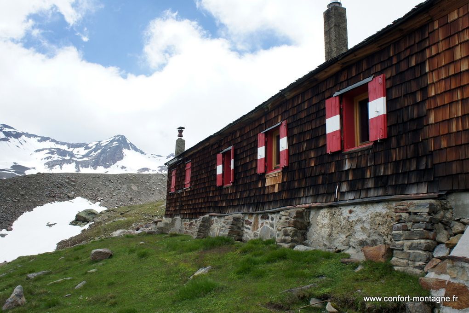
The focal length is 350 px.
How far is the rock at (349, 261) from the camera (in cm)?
648.2
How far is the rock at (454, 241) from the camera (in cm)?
533.6
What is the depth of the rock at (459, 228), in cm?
562.5
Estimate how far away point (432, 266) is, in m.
5.17
